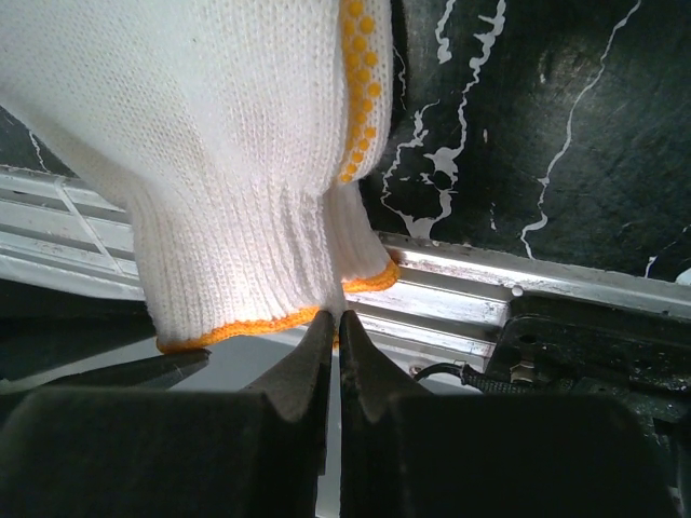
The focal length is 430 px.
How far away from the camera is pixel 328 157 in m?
0.108

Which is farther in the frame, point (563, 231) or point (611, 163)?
point (563, 231)

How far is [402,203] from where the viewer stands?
0.143 metres

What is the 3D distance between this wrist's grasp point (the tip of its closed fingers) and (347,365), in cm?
5.6

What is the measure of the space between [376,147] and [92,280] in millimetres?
220

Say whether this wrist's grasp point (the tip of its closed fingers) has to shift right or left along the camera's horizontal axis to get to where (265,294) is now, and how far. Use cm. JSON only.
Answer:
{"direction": "left", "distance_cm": 2.5}

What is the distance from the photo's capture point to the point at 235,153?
113 millimetres

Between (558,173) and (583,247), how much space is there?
0.100ft

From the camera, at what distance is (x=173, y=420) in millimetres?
31

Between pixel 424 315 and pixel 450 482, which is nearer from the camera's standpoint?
pixel 450 482

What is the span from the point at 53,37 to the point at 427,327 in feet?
0.541

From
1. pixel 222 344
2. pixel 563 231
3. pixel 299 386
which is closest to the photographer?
pixel 299 386

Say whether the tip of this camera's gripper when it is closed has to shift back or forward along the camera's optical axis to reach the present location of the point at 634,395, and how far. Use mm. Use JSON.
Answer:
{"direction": "forward", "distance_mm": 24}

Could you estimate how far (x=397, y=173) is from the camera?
13.4cm

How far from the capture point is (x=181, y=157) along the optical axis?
120 millimetres

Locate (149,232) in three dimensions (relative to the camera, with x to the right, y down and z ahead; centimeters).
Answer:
(-6.4, -1.0, 13.7)

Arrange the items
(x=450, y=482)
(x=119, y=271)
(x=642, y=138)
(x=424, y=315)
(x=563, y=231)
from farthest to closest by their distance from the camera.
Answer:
(x=119, y=271) > (x=424, y=315) > (x=563, y=231) > (x=642, y=138) > (x=450, y=482)

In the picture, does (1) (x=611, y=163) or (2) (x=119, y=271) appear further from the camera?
(2) (x=119, y=271)

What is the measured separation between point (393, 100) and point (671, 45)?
0.205 feet

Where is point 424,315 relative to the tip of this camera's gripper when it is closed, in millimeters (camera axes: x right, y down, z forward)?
(37, 3, 36)

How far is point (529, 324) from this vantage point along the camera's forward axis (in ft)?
0.530

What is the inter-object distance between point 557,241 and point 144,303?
145 millimetres

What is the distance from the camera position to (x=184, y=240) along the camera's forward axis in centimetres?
13.7

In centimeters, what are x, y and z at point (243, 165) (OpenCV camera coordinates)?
(-2.8, -2.7, 11.6)

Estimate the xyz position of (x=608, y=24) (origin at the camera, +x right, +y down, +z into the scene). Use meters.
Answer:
(0.056, -0.051, 0.090)

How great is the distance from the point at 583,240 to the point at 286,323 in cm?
10.0

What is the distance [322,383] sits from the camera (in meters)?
0.084
